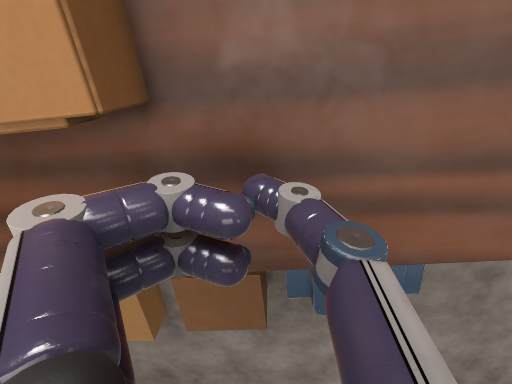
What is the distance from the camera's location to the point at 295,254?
10.30 inches

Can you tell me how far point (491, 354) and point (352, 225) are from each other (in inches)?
82.03

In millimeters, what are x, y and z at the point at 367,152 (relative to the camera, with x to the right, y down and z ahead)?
(93, -33, 214)

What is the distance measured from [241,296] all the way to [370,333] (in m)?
1.035

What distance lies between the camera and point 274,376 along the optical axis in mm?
1632

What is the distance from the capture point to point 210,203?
8.1 cm

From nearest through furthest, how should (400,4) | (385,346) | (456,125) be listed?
(385,346) → (400,4) → (456,125)

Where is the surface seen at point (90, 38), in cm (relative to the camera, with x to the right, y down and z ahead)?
(-9.1, -8.4, 14.1)

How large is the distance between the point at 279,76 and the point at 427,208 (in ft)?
0.578

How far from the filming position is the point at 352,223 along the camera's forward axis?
89 mm

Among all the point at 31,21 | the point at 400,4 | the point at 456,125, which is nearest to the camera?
the point at 31,21

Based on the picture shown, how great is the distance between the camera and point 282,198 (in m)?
0.106

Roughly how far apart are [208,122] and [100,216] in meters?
0.152

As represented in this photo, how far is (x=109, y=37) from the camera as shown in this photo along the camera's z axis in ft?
0.518

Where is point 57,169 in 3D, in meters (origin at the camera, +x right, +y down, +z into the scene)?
(-0.182, -0.021, 0.235)

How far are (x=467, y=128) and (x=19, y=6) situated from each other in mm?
294

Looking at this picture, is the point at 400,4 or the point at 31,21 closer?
the point at 31,21

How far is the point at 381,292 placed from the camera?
63 mm

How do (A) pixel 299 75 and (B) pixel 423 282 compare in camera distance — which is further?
(B) pixel 423 282

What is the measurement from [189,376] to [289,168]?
77.18 inches

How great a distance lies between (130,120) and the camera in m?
0.213

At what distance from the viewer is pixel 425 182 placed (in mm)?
222

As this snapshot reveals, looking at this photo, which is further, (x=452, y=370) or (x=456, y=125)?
(x=452, y=370)
